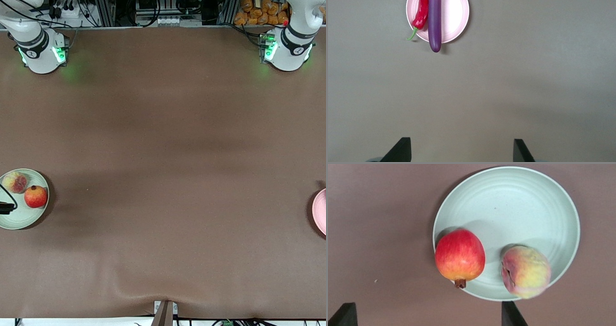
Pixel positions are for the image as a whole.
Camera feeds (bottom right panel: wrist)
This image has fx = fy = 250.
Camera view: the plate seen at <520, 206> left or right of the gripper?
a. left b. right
b. right

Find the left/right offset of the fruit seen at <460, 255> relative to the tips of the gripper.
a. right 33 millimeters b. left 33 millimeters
a. right 33 millimeters

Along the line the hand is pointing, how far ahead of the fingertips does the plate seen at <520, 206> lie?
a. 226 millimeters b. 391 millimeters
a. 226 millimeters

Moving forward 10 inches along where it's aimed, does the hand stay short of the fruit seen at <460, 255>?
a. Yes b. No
b. No

